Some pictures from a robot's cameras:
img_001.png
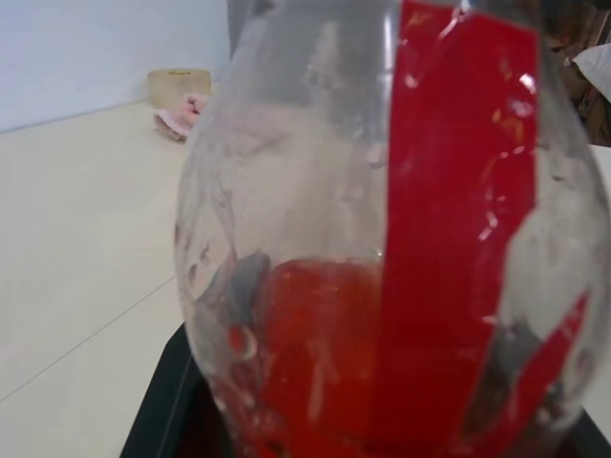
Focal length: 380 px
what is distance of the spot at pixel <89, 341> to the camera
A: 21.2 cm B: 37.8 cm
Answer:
A
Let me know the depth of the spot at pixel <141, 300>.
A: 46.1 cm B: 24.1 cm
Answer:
B
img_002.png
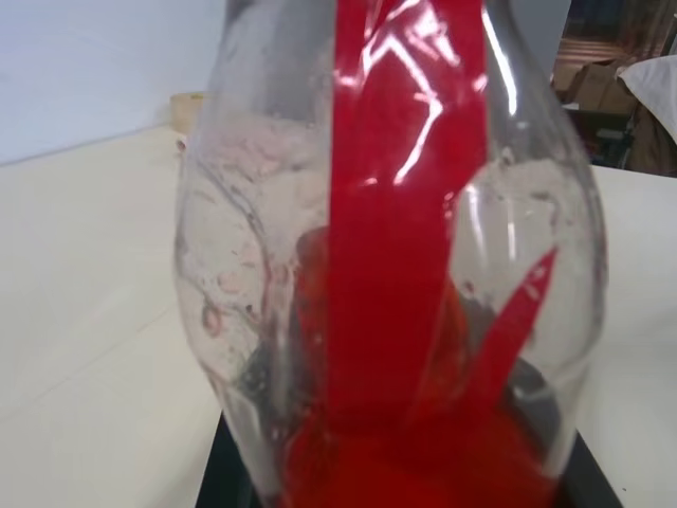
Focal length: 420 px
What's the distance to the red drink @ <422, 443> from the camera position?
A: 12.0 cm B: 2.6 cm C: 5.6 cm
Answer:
C
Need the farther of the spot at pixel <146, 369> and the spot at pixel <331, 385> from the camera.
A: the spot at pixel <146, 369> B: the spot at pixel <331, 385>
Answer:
A
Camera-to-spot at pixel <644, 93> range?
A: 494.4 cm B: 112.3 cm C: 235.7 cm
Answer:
B
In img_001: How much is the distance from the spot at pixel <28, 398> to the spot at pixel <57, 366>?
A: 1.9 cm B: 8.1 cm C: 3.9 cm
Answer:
A
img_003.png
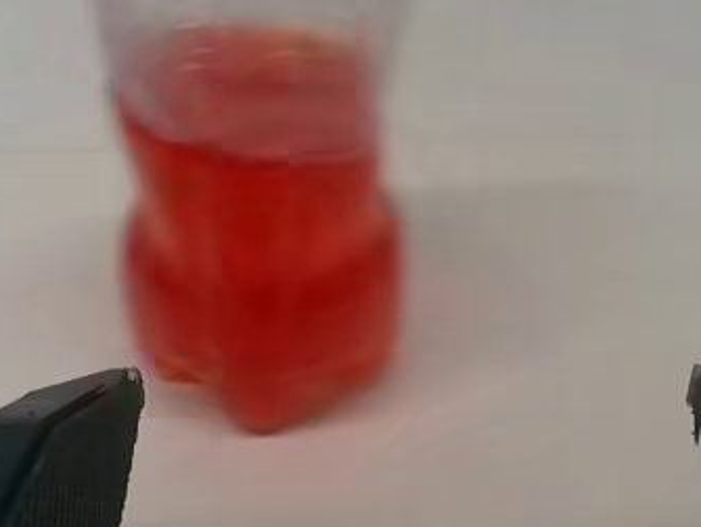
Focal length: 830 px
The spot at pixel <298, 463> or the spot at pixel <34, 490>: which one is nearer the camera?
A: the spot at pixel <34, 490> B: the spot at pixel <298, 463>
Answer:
A
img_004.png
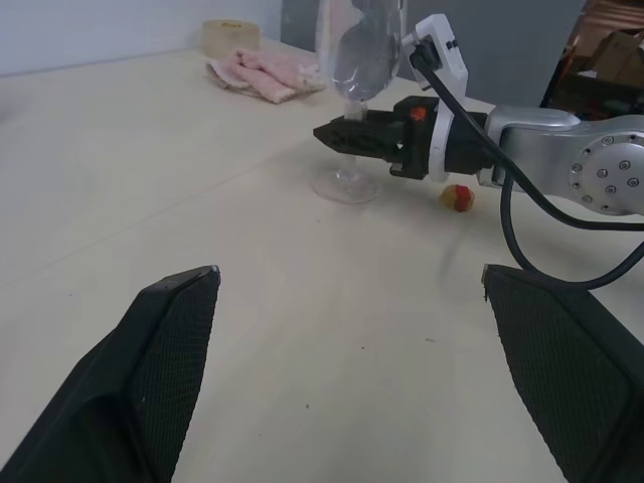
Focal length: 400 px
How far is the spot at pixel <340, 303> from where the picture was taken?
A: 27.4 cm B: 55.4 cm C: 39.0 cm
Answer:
A
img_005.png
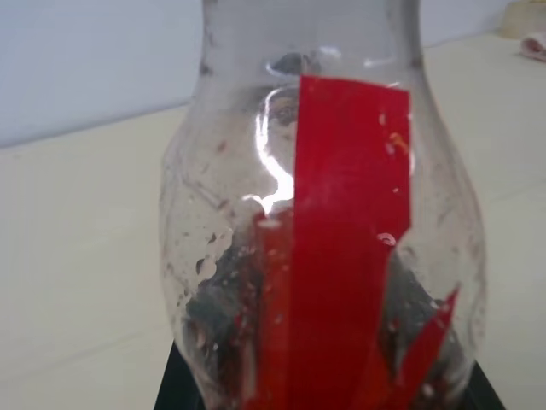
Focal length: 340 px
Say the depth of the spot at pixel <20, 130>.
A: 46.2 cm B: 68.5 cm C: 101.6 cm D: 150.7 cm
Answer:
A
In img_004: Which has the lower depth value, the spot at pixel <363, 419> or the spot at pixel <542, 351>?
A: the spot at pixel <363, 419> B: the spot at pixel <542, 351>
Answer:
B
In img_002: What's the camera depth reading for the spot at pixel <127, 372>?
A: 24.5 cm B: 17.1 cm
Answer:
A
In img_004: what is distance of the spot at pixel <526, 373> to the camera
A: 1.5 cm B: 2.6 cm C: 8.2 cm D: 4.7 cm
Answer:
C
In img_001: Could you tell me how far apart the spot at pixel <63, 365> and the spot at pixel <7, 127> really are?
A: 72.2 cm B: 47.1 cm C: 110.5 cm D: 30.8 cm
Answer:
B
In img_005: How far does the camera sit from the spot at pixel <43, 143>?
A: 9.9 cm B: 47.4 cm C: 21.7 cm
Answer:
B
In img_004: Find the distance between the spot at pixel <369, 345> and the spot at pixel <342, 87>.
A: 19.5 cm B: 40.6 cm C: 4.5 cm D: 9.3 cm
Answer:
A
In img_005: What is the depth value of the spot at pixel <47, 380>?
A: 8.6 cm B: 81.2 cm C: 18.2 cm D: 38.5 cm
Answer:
C
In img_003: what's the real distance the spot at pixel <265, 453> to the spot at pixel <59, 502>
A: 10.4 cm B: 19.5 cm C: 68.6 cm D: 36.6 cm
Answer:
A
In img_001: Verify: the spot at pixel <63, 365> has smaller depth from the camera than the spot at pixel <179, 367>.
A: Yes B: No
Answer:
B
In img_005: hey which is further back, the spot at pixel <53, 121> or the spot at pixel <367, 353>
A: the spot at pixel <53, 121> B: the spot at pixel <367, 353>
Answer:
A
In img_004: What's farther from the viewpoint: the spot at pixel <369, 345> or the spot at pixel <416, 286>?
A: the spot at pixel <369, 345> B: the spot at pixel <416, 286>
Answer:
B
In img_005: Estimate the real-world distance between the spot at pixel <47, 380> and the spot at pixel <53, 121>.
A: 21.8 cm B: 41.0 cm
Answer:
B
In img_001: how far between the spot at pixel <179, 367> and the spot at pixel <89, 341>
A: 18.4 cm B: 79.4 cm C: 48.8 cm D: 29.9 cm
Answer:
A
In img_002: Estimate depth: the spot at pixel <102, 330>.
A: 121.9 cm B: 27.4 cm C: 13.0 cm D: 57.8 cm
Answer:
B
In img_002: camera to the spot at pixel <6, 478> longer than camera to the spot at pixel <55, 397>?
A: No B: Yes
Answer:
A
